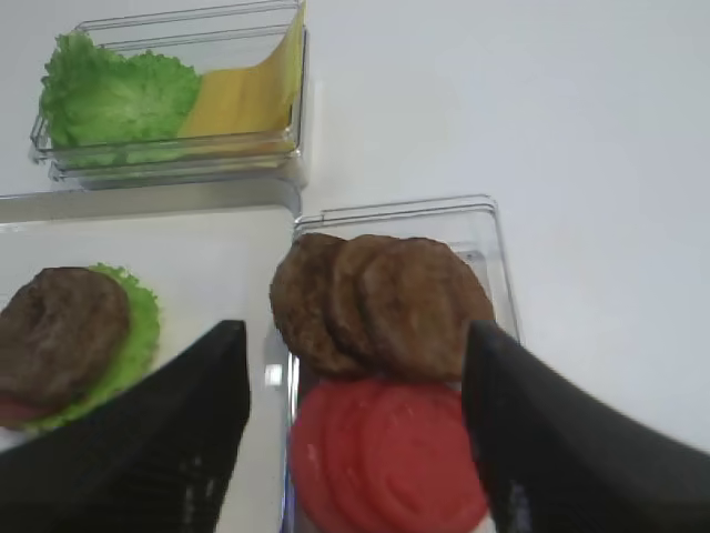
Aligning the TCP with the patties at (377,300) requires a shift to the right.
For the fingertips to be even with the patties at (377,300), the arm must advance 6.8 inches.
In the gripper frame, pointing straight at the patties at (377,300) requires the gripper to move down.
